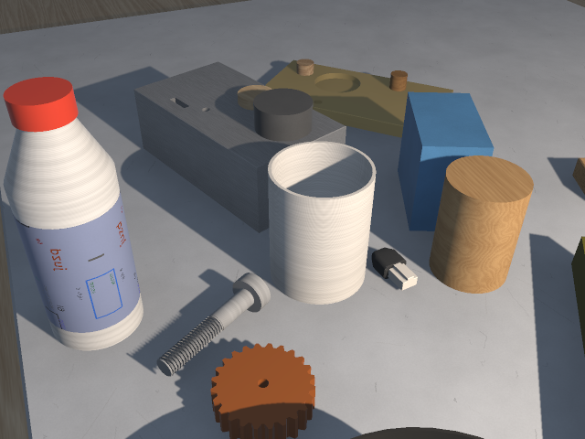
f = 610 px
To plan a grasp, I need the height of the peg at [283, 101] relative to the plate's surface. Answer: 0.020 m.
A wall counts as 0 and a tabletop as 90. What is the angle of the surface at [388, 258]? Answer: 89 degrees.
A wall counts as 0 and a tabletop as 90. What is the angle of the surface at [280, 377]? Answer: 90 degrees.
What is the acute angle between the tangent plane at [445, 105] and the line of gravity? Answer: 90 degrees.
